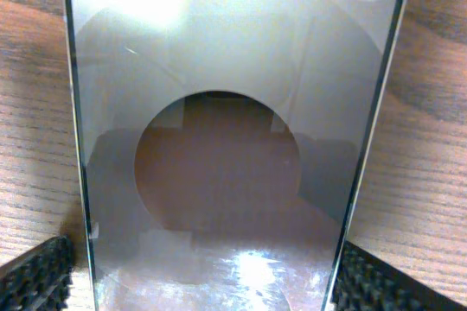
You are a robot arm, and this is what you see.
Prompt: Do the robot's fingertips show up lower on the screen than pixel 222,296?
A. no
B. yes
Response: A

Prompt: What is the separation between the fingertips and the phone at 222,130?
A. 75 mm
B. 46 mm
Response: B

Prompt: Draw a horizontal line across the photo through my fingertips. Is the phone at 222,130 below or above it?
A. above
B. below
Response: A

